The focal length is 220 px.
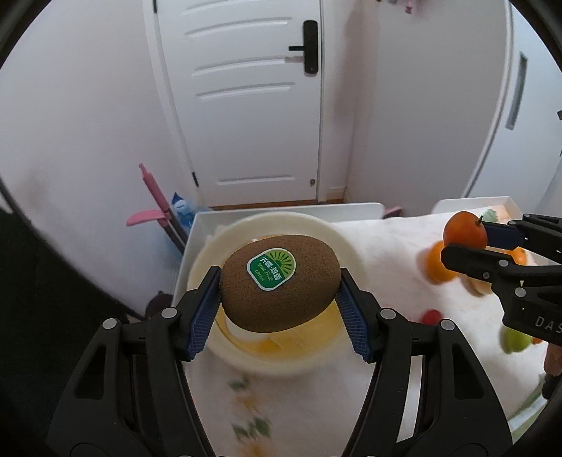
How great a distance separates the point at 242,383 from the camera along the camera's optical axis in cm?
17.5

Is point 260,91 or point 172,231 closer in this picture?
point 172,231

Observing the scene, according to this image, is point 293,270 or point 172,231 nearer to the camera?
point 293,270

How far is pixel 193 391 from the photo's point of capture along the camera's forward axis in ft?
0.536

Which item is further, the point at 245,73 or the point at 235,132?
the point at 235,132

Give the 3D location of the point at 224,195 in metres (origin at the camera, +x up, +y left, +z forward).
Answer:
(0.210, 0.366, 1.362)

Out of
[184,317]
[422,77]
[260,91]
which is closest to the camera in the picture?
[184,317]

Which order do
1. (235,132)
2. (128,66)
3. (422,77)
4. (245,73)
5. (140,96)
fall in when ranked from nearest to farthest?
(422,77), (128,66), (140,96), (245,73), (235,132)

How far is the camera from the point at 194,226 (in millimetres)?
268

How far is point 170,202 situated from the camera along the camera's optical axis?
103.8 centimetres

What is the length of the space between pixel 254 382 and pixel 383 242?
0.793 feet

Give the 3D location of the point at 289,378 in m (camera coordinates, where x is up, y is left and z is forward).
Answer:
(-0.151, -0.009, 0.180)

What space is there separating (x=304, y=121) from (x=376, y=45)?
21.46 inches

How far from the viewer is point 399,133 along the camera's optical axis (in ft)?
2.056

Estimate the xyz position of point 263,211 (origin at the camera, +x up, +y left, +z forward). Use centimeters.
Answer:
(2.2, 2.2, 28.4)

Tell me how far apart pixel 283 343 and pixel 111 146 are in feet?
2.613

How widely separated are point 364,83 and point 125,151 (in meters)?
1.067

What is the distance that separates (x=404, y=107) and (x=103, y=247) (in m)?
1.093

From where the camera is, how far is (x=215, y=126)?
3.270ft

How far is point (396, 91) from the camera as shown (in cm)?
56.5

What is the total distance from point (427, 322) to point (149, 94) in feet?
3.869

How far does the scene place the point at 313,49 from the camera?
27.92 inches

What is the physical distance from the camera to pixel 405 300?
225mm
